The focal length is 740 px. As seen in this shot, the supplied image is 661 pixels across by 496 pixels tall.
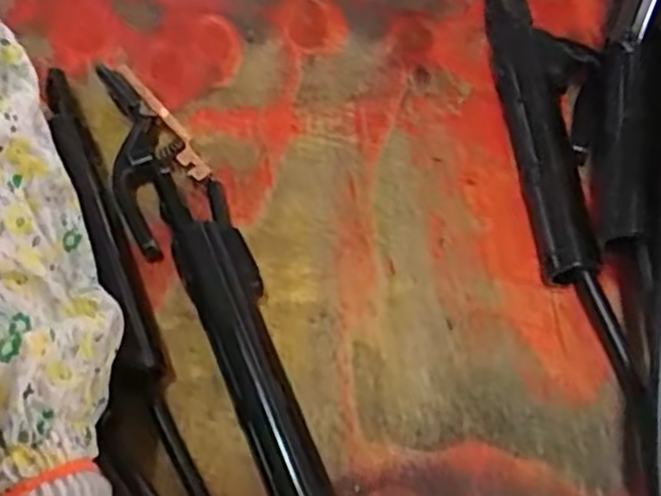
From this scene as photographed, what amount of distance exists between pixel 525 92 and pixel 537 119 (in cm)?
2.2

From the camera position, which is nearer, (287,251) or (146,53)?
(287,251)

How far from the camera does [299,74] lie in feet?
1.478

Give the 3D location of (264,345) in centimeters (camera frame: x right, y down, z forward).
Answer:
(-3.2, 4.7, 35.4)

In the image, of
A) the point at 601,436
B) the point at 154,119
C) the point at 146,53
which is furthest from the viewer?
the point at 146,53

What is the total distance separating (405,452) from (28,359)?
18.7 cm

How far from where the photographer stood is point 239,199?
41.3 centimetres

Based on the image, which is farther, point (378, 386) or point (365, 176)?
point (365, 176)

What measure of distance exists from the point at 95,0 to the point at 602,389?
1.244ft

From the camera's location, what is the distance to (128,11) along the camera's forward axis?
1.539ft

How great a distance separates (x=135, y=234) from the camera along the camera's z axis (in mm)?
395

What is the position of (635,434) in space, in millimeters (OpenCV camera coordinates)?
(147, 90, 365)

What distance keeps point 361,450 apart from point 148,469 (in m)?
0.101

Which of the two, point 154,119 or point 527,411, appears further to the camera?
point 154,119

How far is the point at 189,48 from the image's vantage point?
45.6 centimetres

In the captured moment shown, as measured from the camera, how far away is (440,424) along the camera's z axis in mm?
367

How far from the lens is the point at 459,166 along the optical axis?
425mm

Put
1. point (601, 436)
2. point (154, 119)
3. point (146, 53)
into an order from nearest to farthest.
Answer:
point (601, 436)
point (154, 119)
point (146, 53)

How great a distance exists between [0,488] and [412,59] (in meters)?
0.331

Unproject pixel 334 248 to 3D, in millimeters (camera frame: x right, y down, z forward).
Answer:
(2, 0, 402)

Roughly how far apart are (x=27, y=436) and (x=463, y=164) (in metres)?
0.275

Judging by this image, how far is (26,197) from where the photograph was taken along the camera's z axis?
0.302 m

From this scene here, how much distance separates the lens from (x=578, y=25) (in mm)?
485
